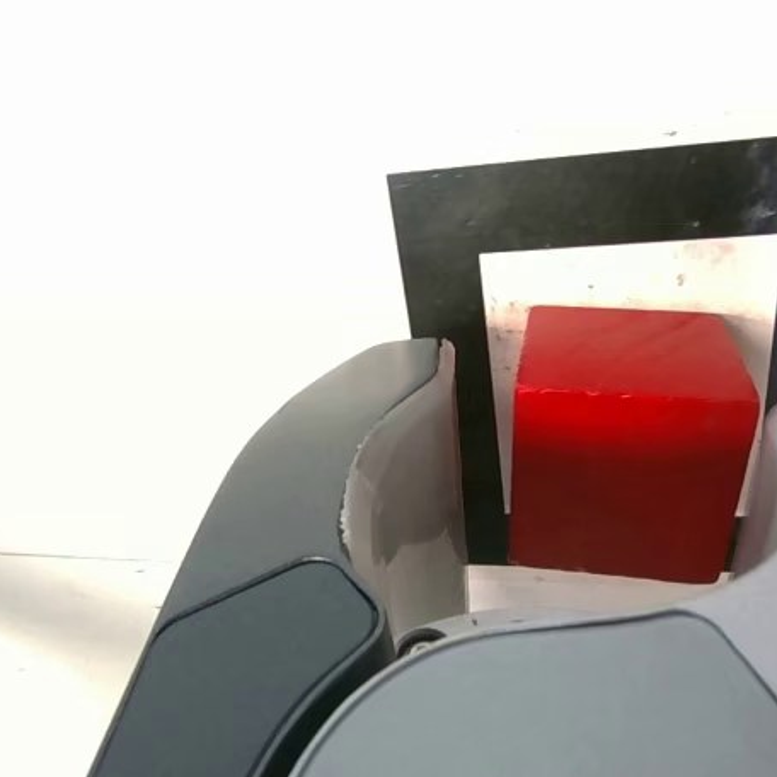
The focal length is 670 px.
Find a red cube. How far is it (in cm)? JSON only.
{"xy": [634, 421], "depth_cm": 11.0}
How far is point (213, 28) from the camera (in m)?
0.132
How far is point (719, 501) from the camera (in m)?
0.113
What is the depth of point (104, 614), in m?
0.231
